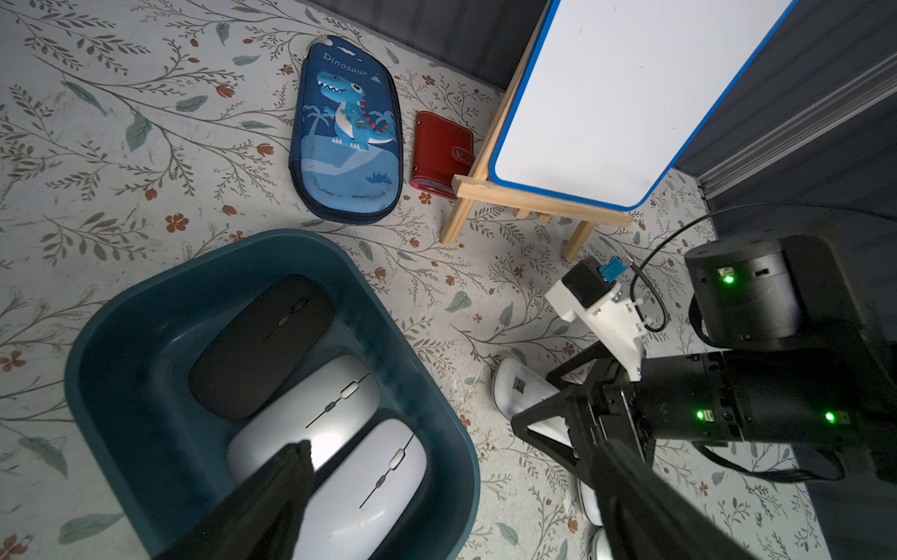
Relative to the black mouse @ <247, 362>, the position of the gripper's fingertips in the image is lower.
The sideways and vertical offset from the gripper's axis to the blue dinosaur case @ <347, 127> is 0.102 metres to the left and 0.073 metres up.
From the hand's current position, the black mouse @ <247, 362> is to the left.
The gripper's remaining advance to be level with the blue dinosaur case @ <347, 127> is 0.290 metres.
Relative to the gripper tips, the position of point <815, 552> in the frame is lower.
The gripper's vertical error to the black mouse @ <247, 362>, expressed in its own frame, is 0.063 metres down.
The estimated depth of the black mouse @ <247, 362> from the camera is 0.225 metres.
